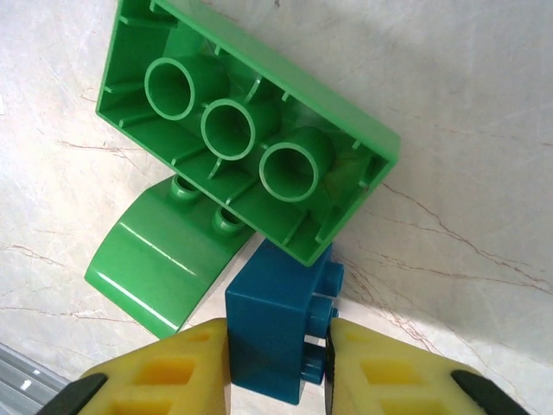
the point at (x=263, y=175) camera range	7.4 centimetres
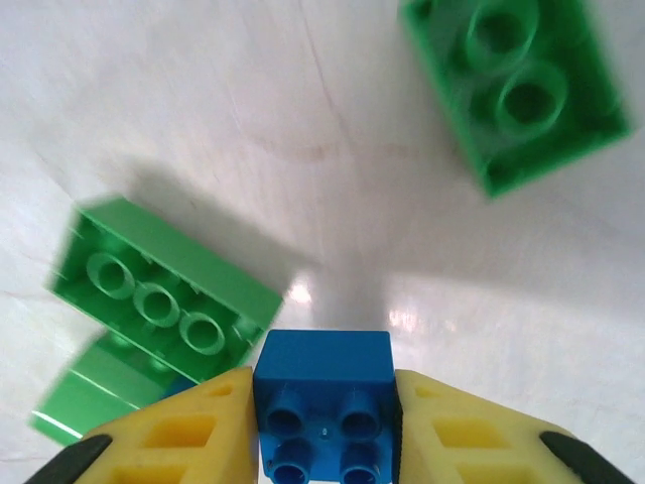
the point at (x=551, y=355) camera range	12.4 centimetres
